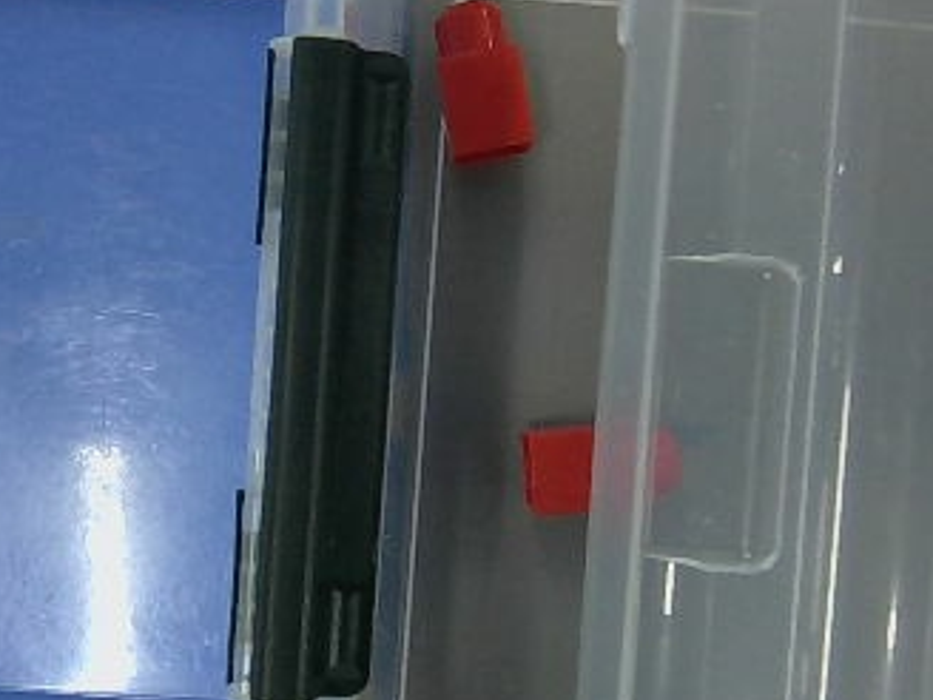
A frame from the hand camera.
longest dimension the red block at column 487, row 112
(in centimetres) Roughly is fine. 6 centimeters.
What width must the gripper clear to close on the red block at column 487, row 112? (in centimetres) Roughly is fine. 3 centimeters.
